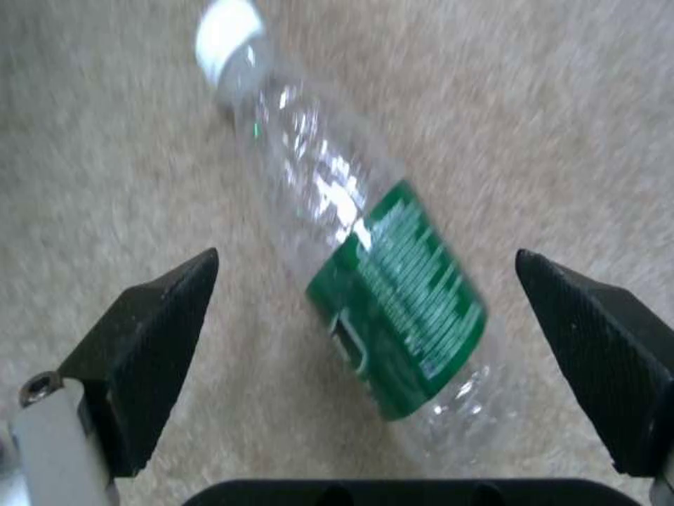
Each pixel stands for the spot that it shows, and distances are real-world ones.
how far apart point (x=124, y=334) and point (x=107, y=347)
Roughly 0.4 centimetres
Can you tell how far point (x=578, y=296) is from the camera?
Roughly 9.3 centimetres
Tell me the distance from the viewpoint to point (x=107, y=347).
Roughly 7.5 centimetres
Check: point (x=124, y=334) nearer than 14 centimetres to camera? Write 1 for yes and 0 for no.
1
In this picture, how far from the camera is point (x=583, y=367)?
Roughly 9.1 centimetres
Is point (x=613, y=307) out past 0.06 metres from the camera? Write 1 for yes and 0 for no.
1
